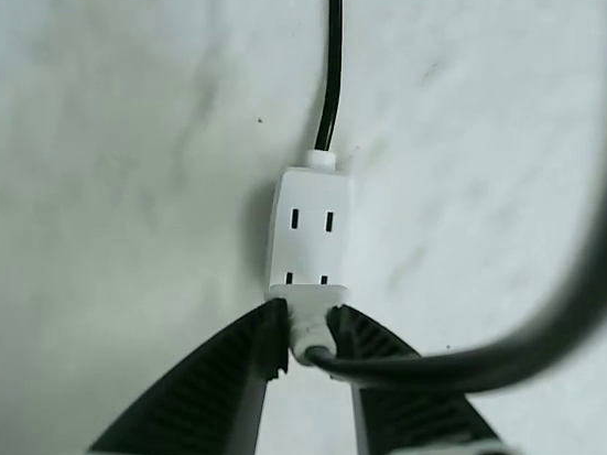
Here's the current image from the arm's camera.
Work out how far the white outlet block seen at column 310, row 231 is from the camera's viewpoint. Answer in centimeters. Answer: The camera depth at the white outlet block seen at column 310, row 231 is 16.3 centimetres.
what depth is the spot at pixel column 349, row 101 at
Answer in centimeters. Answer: Relative to the camera, the spot at pixel column 349, row 101 sits at a depth of 18.8 centimetres.
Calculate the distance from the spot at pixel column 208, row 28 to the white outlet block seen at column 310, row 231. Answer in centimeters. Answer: Going straight from the spot at pixel column 208, row 28 to the white outlet block seen at column 310, row 231 covers 9.0 centimetres.
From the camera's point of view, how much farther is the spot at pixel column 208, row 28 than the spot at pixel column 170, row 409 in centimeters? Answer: Relative to the spot at pixel column 170, row 409, the spot at pixel column 208, row 28 is further back by 10.1 centimetres.
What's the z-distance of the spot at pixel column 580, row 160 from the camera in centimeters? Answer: The estimated depth of the spot at pixel column 580, row 160 from the camera is 18.4 centimetres.
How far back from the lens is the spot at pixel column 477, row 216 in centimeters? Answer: The distance between the lens and the spot at pixel column 477, row 216 is 18.7 centimetres.
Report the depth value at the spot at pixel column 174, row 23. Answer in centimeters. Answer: From where the picture was taken, the spot at pixel column 174, row 23 is about 19.3 centimetres away.
